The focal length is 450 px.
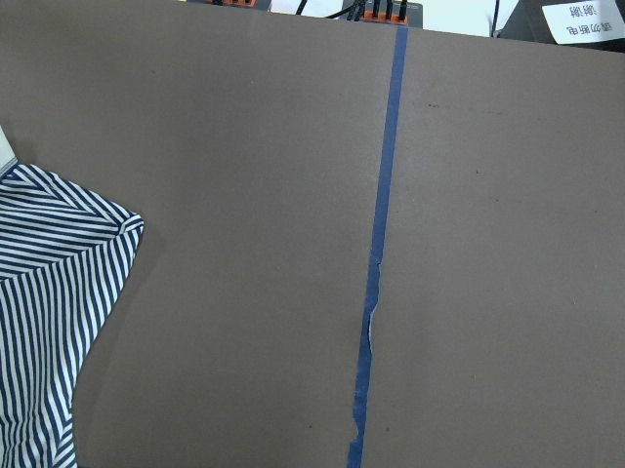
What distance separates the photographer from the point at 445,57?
0.406 meters

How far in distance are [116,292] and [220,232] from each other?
0.296 feet

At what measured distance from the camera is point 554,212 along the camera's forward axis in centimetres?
36.7

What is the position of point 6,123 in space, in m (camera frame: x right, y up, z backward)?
(-0.263, 0.094, -0.385)

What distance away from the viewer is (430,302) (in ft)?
1.134

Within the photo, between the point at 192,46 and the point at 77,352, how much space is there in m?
0.275

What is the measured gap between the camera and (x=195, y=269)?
0.352m

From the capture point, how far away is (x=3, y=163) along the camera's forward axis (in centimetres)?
36.2

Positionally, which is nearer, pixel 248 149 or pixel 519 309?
pixel 519 309

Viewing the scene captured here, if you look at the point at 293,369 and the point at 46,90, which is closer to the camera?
the point at 293,369

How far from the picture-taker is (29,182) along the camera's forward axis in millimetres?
362

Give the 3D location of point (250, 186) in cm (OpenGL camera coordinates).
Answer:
(-5.2, 3.8, -37.1)

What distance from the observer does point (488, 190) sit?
14.63 inches

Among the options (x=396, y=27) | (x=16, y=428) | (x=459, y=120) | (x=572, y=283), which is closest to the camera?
(x=16, y=428)

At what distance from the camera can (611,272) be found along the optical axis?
0.353 m

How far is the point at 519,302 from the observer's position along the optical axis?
346mm

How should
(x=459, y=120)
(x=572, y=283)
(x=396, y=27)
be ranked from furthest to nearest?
(x=396, y=27) > (x=459, y=120) > (x=572, y=283)

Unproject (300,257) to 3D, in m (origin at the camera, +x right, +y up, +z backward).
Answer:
(-0.011, -0.020, -0.355)

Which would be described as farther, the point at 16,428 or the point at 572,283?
the point at 572,283

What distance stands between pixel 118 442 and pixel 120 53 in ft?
1.061

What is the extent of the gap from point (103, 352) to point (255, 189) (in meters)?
0.169

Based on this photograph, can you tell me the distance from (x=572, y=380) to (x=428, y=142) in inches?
8.42

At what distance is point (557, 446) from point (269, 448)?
0.668 ft
